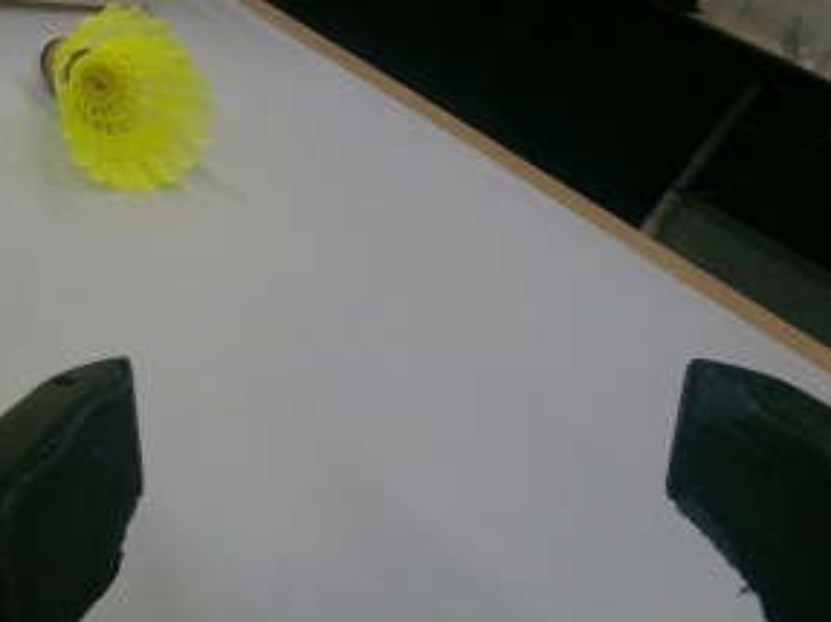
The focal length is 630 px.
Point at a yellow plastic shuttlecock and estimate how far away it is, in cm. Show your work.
Location: (125, 79)
Edge pixels: (60, 134), (195, 67)
Size in the image = sqrt((195 - 60)^2 + (134 - 67)^2) = 151 px
True size ≈ 6.4 cm
Distance = focal length * true size / size in the image = 630 * 6.4 / 151 = 26.7 cm
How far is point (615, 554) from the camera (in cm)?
21.1
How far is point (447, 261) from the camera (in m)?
0.320
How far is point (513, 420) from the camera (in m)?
0.245
